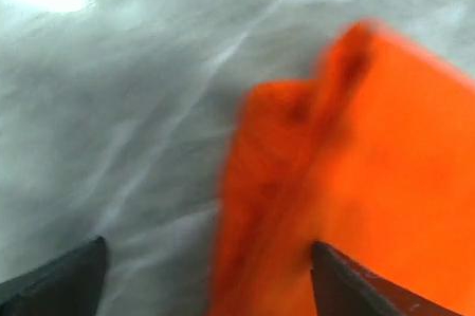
am I lined up on the orange cloth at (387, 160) to within 3 cm
Answer yes or no. no
fingertips to the orange cloth, forward component along the tool axis only? Measure in centimetres. No need to be exact. Use a full sentence. The fingertips would draw even with the orange cloth after a forward move of 3 cm.
